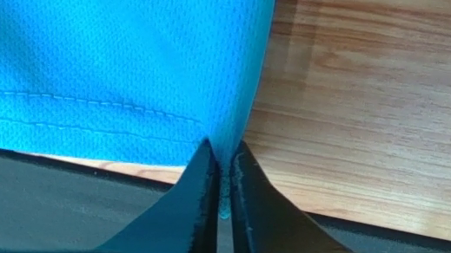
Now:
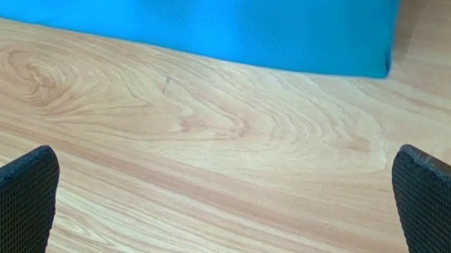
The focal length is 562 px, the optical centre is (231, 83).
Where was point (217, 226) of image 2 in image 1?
out of view
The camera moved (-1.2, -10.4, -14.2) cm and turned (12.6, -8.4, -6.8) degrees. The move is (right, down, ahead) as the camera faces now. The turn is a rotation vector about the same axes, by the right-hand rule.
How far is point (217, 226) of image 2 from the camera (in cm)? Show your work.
Match in image 1: out of view, so can't triangulate
Estimated depth ≈ 26.2 cm
